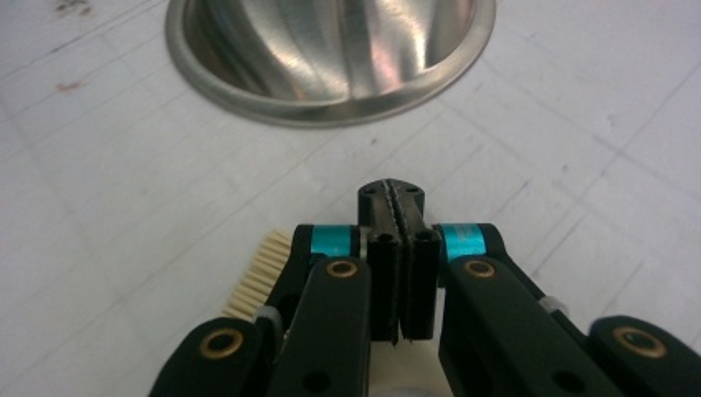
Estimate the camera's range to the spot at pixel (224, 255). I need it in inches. 4.4
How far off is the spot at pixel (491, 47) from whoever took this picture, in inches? 5.8
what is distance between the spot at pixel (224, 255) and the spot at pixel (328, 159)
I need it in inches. 1.8
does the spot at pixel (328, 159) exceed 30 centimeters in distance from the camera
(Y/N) N
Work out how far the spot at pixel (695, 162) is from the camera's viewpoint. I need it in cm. 11.9
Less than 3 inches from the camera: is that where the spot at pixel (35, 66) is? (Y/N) N
